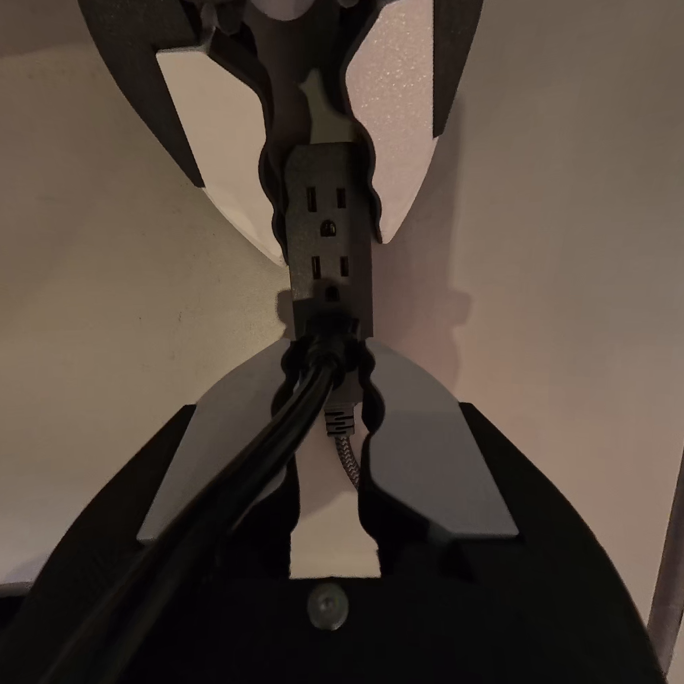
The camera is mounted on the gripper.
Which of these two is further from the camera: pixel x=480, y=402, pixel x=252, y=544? pixel x=480, y=402
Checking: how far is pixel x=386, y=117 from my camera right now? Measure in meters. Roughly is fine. 0.12 metres
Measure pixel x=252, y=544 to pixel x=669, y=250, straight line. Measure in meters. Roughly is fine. 0.24 metres
